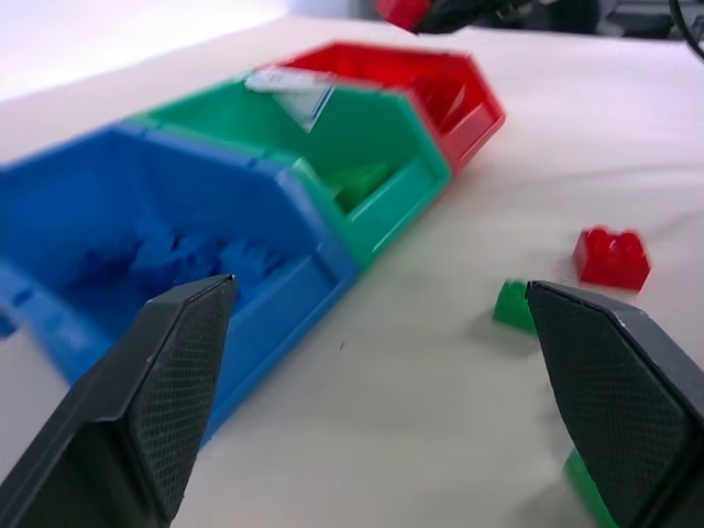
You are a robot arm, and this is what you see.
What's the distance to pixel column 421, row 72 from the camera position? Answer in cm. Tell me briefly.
Relative to the camera, pixel column 421, row 72 sits at a depth of 38.6 cm.
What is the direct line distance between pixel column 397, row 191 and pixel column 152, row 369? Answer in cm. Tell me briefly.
The distance separating pixel column 397, row 191 and pixel column 152, row 369 is roughly 21.5 cm.
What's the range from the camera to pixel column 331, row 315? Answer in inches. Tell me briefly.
The z-distance from the camera to pixel column 331, row 315 is 9.7 in.
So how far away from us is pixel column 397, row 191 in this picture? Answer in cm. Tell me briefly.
Relative to the camera, pixel column 397, row 191 sits at a depth of 26.1 cm.
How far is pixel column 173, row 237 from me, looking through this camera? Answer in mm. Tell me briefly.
Pixel column 173, row 237 sits 273 mm from the camera.
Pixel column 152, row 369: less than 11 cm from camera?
Yes
